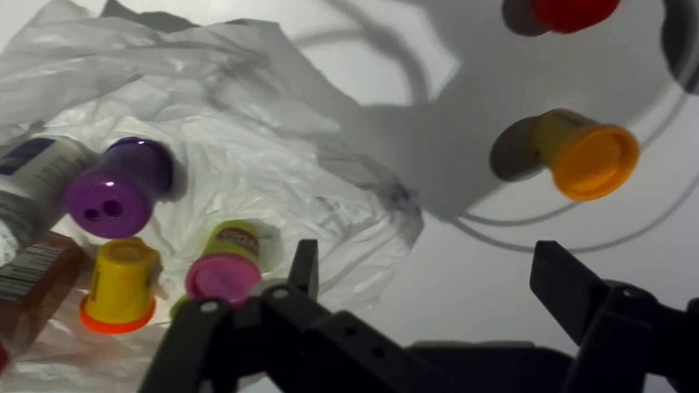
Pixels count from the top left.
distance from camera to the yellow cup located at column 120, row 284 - 11.2 in
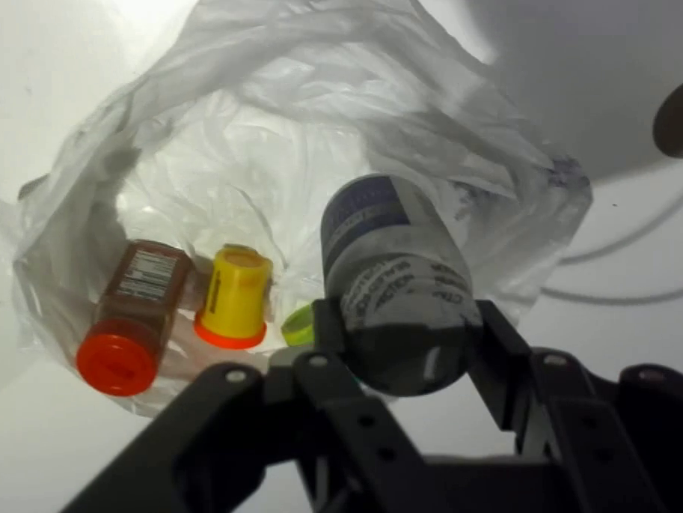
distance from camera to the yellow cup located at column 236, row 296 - 14.0 in
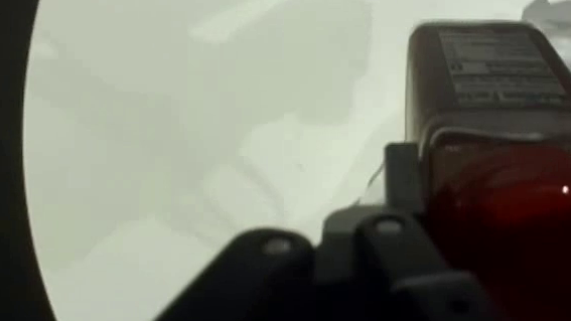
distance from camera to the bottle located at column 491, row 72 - 7.0 in
